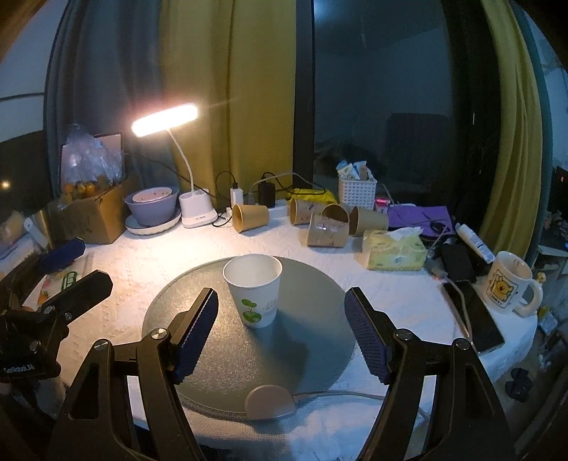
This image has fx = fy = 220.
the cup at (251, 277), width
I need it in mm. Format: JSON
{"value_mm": 59}

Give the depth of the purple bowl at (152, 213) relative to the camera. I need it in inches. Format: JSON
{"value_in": 19.7}

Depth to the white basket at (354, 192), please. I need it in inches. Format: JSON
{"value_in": 22.0}

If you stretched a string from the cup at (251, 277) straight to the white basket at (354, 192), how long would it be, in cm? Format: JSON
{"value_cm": 39.1}

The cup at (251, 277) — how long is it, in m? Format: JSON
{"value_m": 0.098}

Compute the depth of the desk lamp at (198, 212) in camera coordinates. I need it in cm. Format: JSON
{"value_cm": 59.1}

